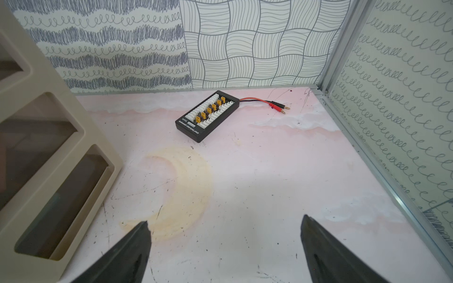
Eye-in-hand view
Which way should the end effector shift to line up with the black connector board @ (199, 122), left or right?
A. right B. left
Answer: B.
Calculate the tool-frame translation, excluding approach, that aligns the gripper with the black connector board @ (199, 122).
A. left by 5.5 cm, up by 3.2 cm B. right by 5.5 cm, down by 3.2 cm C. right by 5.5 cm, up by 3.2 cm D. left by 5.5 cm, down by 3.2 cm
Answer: D.
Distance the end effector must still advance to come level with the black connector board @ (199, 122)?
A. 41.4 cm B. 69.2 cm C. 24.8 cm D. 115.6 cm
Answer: C.
